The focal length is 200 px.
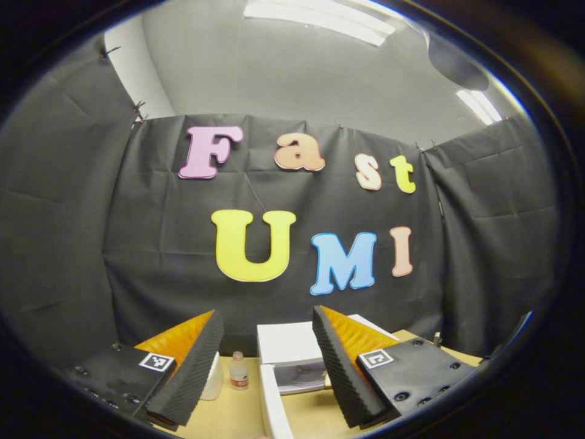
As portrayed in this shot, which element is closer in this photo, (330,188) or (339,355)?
(339,355)

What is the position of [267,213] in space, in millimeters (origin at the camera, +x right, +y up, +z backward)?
(-107, 29, -847)

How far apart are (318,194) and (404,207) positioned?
0.610 m

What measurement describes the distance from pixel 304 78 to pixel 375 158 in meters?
1.502

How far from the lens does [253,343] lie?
0.683 meters

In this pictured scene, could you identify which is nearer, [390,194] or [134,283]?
[134,283]

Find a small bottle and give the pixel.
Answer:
[237, 372]

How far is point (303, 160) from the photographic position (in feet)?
3.144

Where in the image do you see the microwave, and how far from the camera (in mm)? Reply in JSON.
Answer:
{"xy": [287, 344], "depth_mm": 509}

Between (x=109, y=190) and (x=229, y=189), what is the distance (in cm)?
59.6

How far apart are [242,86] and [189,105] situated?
79.5 centimetres

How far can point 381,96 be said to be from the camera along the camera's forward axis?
178.0 cm

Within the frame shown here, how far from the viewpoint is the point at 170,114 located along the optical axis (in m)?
1.843

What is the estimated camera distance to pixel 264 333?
1.901 ft

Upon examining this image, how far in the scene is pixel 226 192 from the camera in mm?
831

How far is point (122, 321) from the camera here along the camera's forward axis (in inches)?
19.72

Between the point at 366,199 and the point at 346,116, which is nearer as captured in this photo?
the point at 366,199

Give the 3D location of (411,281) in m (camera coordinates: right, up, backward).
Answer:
(0.741, -0.419, -0.976)

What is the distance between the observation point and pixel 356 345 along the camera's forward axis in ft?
0.291
